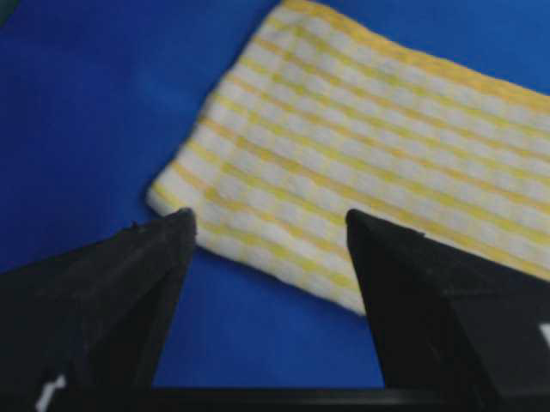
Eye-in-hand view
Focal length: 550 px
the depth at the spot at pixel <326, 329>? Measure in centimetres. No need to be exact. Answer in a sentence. From the viewpoint of this photo, the spot at pixel <326, 329> is 23cm away.
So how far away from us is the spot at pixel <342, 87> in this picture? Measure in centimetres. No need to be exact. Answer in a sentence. Looking through the camera, the spot at pixel <342, 87> is about 27cm away.
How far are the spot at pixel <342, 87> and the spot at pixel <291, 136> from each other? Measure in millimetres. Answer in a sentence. Measured in 3D, the distance from the spot at pixel <342, 87> to the spot at pixel <291, 136> is 38mm.
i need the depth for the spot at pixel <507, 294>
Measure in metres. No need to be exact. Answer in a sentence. In this image, the depth of the spot at pixel <507, 294> is roughly 0.09m.
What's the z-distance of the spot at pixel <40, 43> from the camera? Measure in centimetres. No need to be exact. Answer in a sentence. Measured from the camera, the spot at pixel <40, 43> is 28cm away.
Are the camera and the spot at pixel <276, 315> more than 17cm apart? yes
